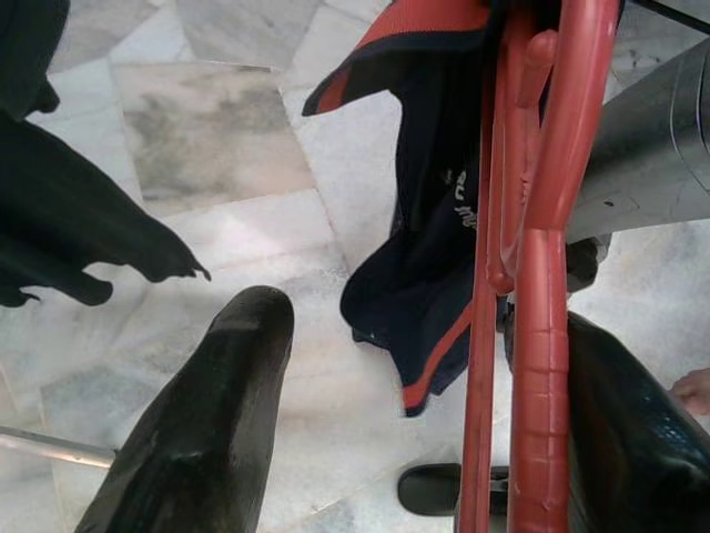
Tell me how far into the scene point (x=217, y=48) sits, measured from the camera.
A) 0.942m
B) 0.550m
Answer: A)
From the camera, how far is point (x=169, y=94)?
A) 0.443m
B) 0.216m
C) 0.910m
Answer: C)
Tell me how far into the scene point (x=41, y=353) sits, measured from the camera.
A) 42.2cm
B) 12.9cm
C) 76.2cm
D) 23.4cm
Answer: C)
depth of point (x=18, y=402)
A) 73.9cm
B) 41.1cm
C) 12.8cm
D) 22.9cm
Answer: A)
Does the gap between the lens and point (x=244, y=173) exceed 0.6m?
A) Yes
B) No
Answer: A)
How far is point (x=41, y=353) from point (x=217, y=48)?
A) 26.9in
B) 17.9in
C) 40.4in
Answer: A)
